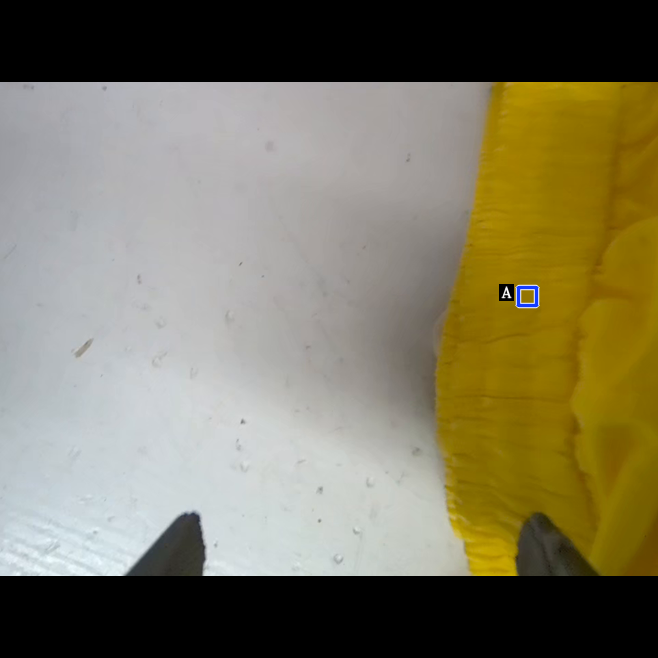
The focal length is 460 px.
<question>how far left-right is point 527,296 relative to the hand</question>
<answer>right by 2.6in</answer>
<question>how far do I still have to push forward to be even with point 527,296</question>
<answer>3.7in</answer>
